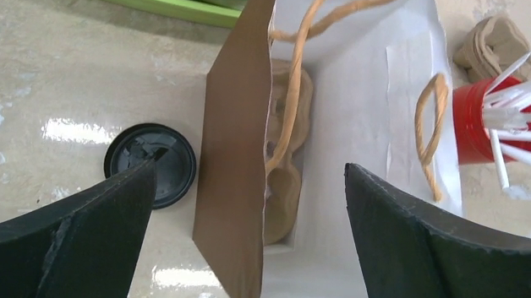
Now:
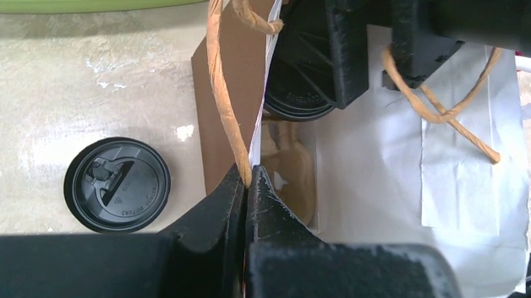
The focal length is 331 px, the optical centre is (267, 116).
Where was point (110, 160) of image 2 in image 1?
[148, 143]
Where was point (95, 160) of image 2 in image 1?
[136, 139]
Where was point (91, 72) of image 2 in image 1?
[152, 65]
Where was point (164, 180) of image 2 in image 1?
[189, 172]
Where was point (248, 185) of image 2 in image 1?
on the gripper
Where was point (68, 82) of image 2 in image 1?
[130, 67]
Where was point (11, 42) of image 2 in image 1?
[96, 23]
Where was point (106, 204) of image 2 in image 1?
hidden
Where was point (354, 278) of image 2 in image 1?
on the gripper
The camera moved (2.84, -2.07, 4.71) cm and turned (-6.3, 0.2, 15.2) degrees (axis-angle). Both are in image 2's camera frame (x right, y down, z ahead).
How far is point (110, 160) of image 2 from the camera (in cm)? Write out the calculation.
Same point in image 1: (148, 143)
Lens distortion: small
With the camera's turn undone = (148, 143) rotated by (6.3, -0.2, -15.2) degrees = (154, 137)
Shift in x = 154 - 110 = 44 px
Pixels from centre = 154 - 267 = -113 px
Depth = (focal length × move right - pixels from centre × move ahead) / shift = (331 × 2.84 - (-113) × 4.71) / 44 = (940.04 - (-532.23)) / 44 = 1472.27 / 44 = 33.5 cm
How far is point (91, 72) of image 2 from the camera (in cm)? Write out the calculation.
Same point in image 1: (152, 65)
Lens distortion: small
With the camera's turn undone = (152, 65) rotated by (6.3, -0.2, -15.2) degrees = (134, 60)
Shift in x = 134 - 91 = 43 px
Pixels from centre = 134 - 267 = -133 px
Depth = (focal length × move right - pixels from centre × move ahead) / shift = (331 × 2.84 - (-133) × 4.71) / 43 = (940.04 - (-626.43)) / 43 = 1566.47 / 43 = 36.4 cm
